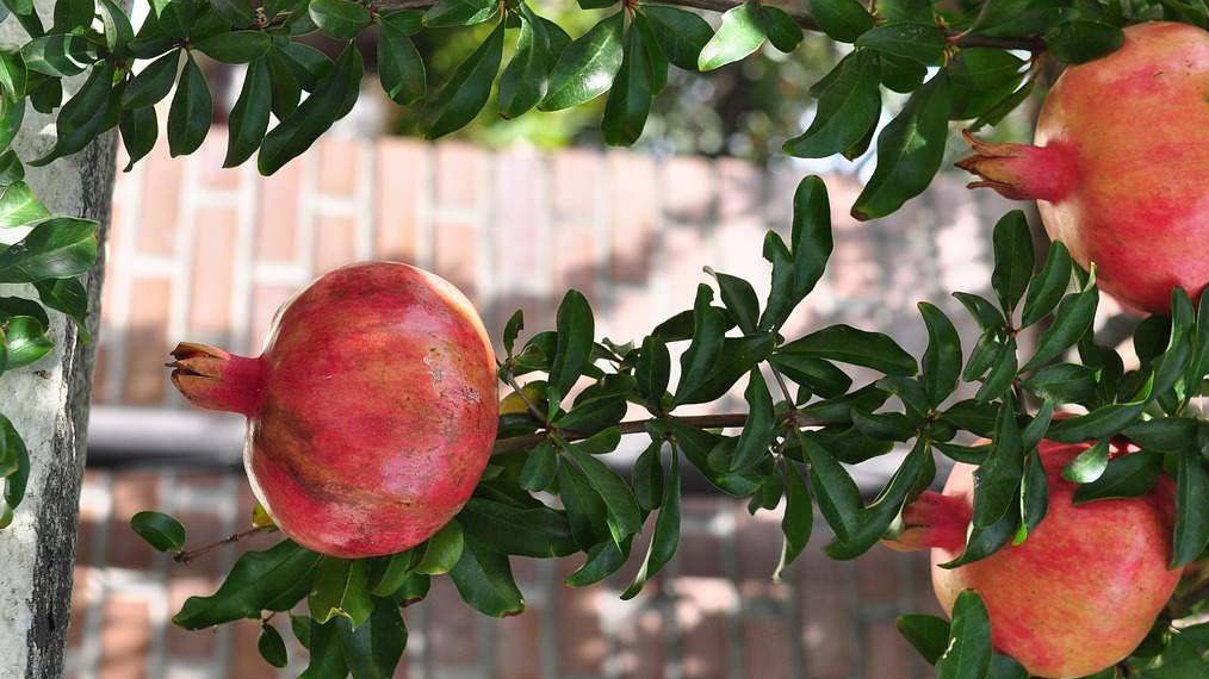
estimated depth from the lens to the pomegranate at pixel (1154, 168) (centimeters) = 64
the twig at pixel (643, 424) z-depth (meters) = 0.65
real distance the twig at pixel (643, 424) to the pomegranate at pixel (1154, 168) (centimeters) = 17
